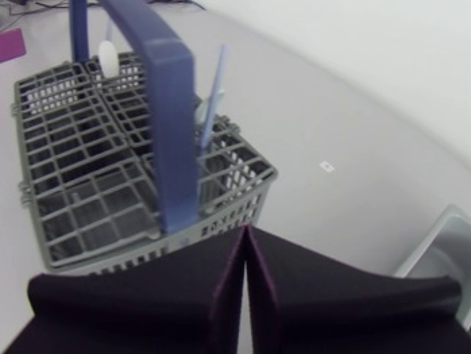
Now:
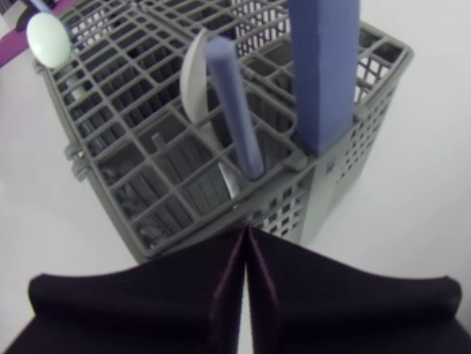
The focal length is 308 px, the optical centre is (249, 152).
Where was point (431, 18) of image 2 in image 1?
[290, 108]
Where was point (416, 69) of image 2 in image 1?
hidden
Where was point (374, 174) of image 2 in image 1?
hidden
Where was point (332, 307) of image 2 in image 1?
on the gripper
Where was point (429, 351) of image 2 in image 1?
on the gripper
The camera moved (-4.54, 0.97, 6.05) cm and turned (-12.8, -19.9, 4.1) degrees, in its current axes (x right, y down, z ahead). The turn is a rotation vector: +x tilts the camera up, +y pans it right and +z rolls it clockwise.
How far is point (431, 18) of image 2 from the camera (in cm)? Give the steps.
In image 1: (290, 108)
Lens distortion: too large to triangulate
Depth by eye: about 36.1 cm
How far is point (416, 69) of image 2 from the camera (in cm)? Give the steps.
In image 1: hidden, so can't triangulate
Depth by eye: about 29.4 cm
